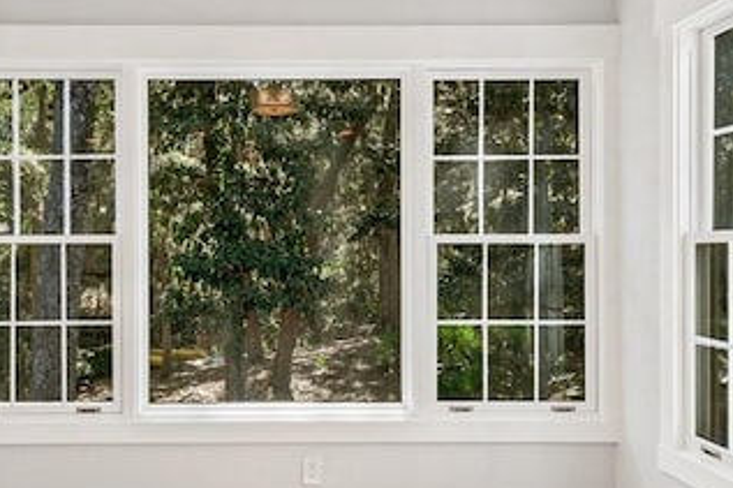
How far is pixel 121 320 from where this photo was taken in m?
3.69

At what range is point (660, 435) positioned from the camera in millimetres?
3489

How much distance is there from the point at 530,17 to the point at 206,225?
170cm

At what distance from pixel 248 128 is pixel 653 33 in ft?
5.62

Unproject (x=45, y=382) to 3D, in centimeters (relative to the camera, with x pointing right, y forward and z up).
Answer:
(-143, 365, -62)

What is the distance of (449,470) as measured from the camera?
12.6 feet

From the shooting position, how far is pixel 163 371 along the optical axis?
378cm

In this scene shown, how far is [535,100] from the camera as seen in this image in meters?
3.96

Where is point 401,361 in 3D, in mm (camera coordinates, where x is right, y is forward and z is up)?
(149, 3894, -536)

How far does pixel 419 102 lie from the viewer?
12.7 ft

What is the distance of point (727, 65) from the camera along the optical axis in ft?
10.5

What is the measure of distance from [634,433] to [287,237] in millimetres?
1716

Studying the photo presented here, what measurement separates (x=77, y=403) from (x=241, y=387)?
0.74m

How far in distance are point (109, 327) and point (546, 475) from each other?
6.75 ft

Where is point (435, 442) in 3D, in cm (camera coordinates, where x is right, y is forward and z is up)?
(30, 383, -89)

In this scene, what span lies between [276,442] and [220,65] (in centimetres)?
168

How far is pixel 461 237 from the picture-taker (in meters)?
3.89

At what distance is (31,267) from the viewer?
365cm
